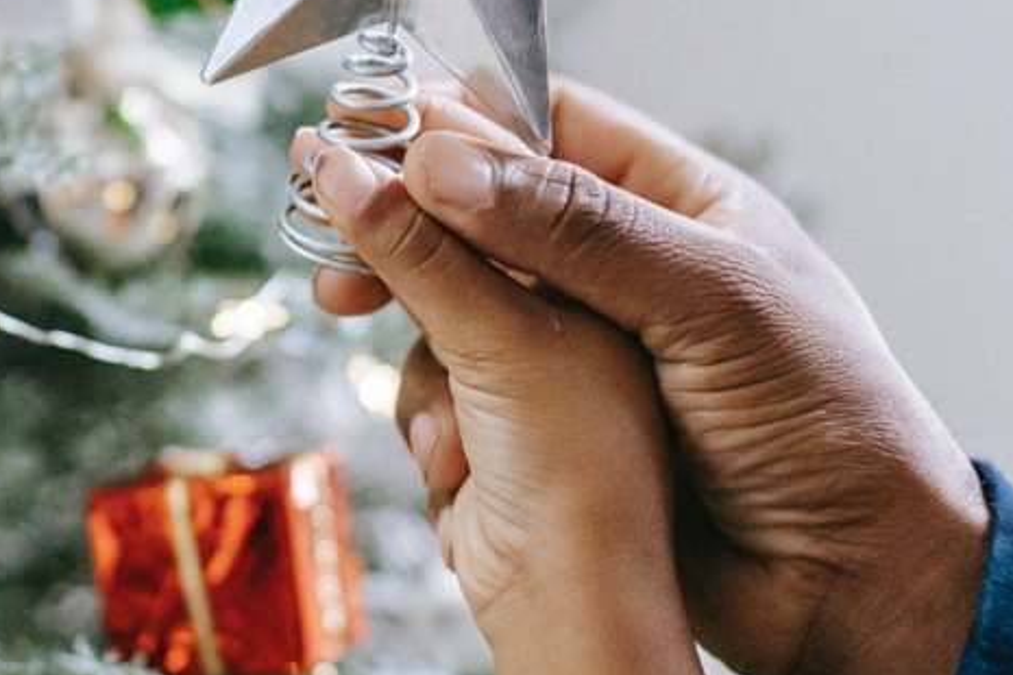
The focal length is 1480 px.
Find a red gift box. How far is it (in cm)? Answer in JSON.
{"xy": [227, 567], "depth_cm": 36.5}
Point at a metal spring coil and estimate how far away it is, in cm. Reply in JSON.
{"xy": [354, 136], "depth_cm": 29.1}
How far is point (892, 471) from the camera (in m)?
0.293
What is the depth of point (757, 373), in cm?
28.4
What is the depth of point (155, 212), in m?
0.392
